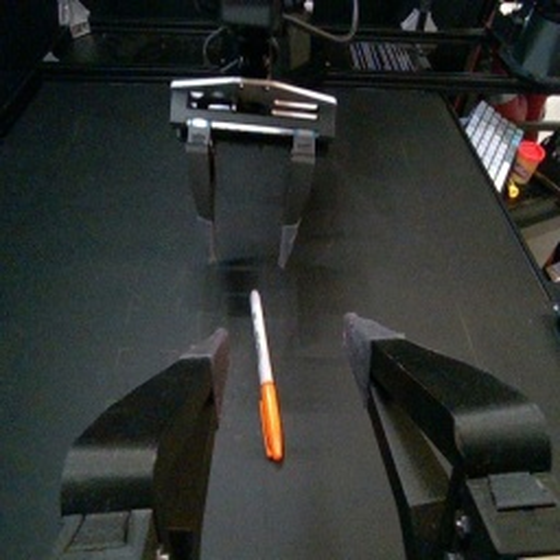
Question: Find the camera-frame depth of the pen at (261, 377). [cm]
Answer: 32.2 cm

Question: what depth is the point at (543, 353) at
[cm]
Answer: 35.5 cm

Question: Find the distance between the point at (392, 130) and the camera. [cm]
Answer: 55.5 cm

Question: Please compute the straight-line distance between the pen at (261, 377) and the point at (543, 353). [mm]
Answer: 296 mm

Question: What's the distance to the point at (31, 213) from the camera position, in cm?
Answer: 42.8 cm

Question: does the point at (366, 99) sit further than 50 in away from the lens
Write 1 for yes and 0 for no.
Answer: 0

